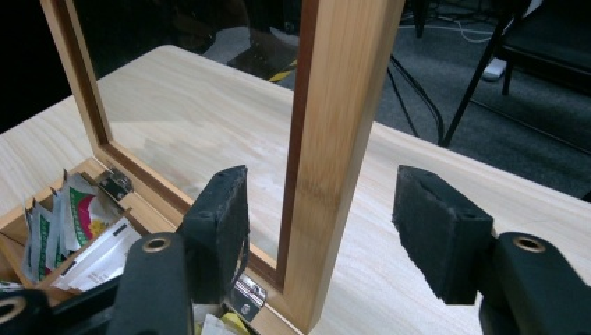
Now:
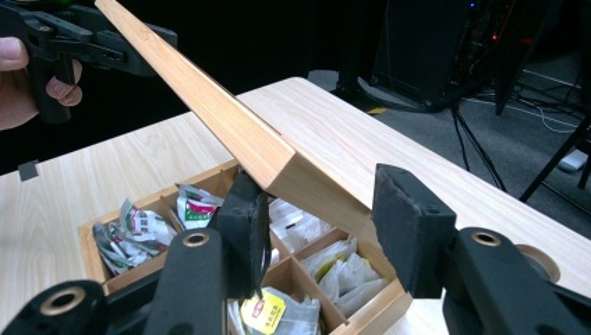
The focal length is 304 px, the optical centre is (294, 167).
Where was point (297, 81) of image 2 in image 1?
[164, 51]
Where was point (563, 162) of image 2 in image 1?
[486, 72]
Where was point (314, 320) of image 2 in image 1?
out of view
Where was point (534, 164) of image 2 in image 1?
[461, 80]
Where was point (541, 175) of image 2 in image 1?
[469, 90]
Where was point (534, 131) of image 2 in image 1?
[456, 47]
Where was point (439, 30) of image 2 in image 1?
out of view
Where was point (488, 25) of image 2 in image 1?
out of view
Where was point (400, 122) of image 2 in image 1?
hidden
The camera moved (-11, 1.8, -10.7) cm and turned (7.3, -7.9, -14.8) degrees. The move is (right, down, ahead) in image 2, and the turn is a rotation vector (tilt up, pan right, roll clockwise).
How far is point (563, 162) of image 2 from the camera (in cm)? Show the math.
In image 1: (486, 72)
Lens distortion: small
With the camera's turn undone = (486, 72) rotated by (-7.3, 7.9, 14.8) degrees = (560, 166)
Disparity in y = 166 − 162 = 4 px, too small to triangulate
Estimated depth ≈ 134.5 cm
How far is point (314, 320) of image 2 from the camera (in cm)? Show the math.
In image 1: out of view, so can't triangulate
Estimated depth ≈ 23.4 cm
